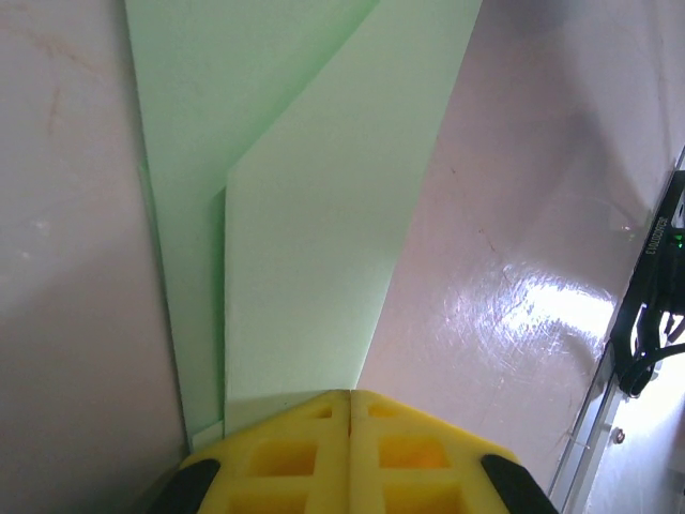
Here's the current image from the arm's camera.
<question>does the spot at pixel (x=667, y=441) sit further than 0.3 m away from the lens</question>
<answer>Yes</answer>
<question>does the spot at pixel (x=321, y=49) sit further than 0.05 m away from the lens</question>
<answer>Yes</answer>
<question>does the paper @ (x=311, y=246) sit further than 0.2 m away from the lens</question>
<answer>No</answer>
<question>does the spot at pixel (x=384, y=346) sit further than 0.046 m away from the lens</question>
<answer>Yes</answer>
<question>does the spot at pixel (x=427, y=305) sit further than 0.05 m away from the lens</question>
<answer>Yes</answer>
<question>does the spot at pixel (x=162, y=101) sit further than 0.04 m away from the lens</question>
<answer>Yes</answer>
